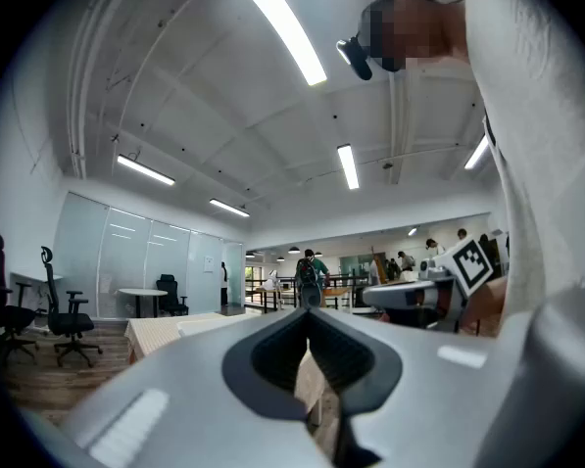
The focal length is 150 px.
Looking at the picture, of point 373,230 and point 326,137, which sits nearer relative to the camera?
point 326,137

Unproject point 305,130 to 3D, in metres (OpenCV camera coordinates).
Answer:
(0.217, -1.963, 2.460)

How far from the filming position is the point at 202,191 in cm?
396.3

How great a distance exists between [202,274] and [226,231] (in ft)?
5.159

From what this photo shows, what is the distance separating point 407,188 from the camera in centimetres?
321.2

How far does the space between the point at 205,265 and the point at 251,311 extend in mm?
1836

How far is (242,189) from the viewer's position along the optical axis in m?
4.099

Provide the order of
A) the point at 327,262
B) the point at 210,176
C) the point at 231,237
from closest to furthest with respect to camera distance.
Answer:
the point at 210,176, the point at 231,237, the point at 327,262

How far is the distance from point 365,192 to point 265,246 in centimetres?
346.5

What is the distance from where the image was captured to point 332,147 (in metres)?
2.723

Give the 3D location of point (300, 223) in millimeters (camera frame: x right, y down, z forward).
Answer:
(233, -310, 4401)

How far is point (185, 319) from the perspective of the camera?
1.023m

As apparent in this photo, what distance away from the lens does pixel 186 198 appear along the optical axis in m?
3.618

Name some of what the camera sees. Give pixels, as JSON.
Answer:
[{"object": "table", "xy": [158, 332]}]

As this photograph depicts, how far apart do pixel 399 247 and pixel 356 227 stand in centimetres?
326.0

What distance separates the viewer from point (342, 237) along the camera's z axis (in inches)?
152.37

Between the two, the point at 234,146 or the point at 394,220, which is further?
the point at 394,220

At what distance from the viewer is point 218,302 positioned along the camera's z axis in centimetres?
387.2
